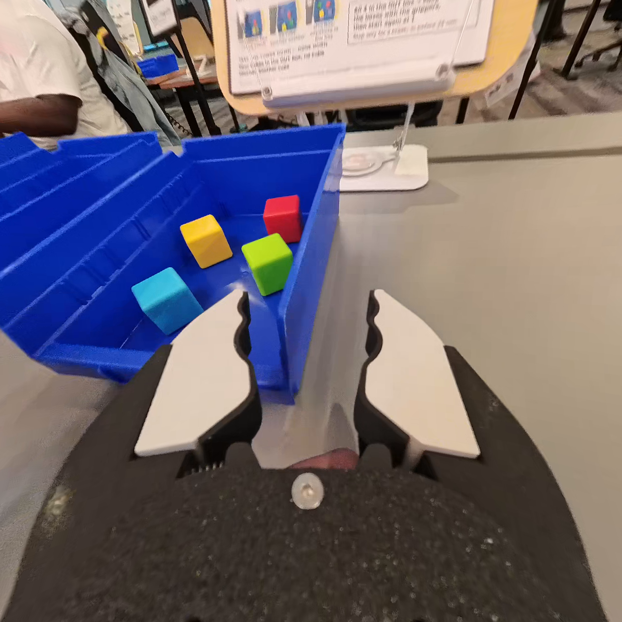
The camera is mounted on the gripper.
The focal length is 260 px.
(1) Quick one: the sign stand at pixel (383, 168) nearer the lens than the spot at pixel (335, 447)? Return JSON.
Solution: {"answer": false}
(2) depth of the spot at pixel (551, 400)
Use centimetres. Return JSON.
Solution: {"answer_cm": 17.4}
(3) depth from camera for the spot at pixel (367, 403)
Use centimetres. Return JSON.
Solution: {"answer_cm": 7.1}
(4) Using depth, how far is the spot at pixel (551, 400) from the sign stand at pixel (383, 168) (centimetres)? Return JSON.
Solution: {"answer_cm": 39.2}
(5) From this vantage point, how far off is the spot at pixel (51, 330) (centimetres)? Return JSON.
Solution: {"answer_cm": 20.4}
(6) What's the range from the camera to the spot at pixel (582, 323) (centimetres)? Return JSON.
Solution: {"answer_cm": 20.7}
(7) What is the depth value of the spot at pixel (345, 99) (centimetres)? Return JSON.
Solution: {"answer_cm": 30.1}
(8) How far back from the lens is the spot at pixel (105, 183) (centimetres)? Return JSON.
Solution: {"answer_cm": 32.9}
